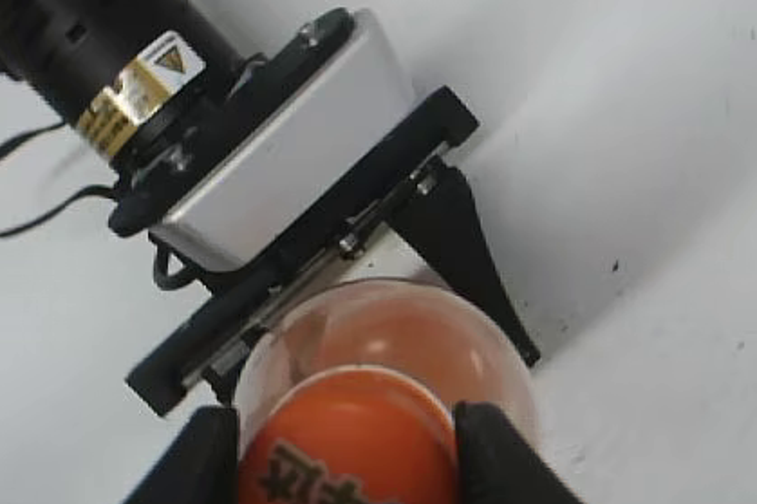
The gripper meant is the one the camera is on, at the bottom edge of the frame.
How far is the orange cap from the end of the gripper fingers (centimetres)? Just the number.
Answer:
1.6
